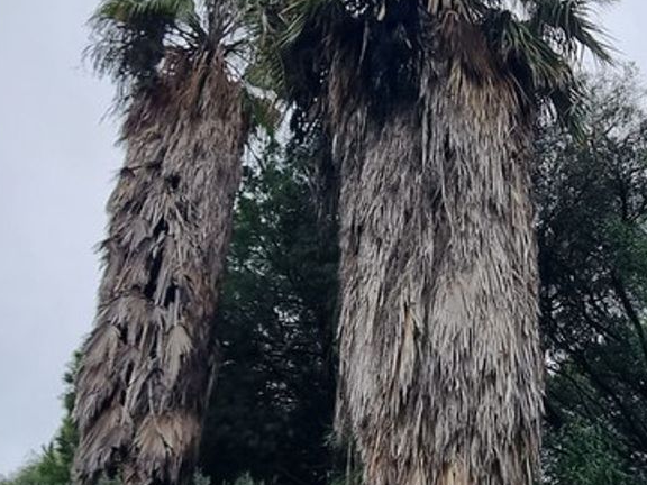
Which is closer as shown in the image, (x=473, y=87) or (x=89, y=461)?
(x=473, y=87)

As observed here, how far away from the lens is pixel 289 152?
36.9 ft

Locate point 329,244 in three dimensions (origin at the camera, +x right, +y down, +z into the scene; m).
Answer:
(0.12, 0.00, 10.64)

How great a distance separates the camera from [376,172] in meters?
6.94

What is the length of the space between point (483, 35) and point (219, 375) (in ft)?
18.9

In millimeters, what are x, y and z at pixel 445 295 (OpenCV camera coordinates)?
(893, 371, 6128)

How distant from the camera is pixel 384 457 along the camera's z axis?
602cm

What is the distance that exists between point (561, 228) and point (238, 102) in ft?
14.0

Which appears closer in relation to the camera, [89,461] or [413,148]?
[413,148]

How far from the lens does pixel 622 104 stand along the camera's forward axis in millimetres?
10931

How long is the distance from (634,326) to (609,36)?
396cm

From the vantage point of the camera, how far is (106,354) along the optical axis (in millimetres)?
8857

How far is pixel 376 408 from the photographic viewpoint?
6.14 metres

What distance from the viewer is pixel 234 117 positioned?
10067 millimetres

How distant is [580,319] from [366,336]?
5139mm

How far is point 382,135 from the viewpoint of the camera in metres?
7.08

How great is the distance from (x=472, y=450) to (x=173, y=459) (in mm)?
3772

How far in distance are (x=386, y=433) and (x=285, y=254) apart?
5347mm

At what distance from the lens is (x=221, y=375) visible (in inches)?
432

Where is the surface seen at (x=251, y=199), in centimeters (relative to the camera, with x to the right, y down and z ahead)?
(-94, -61, 1174)
